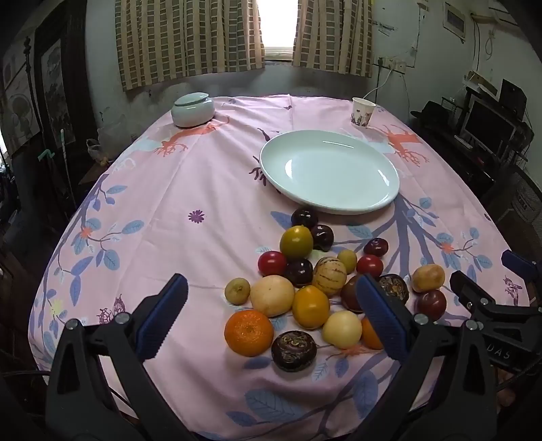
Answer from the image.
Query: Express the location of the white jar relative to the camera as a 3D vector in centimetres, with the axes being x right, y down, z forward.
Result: (-22.3, -30.3, 51.2)
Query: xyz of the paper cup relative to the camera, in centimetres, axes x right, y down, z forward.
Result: (25.8, -30.3, 49.1)
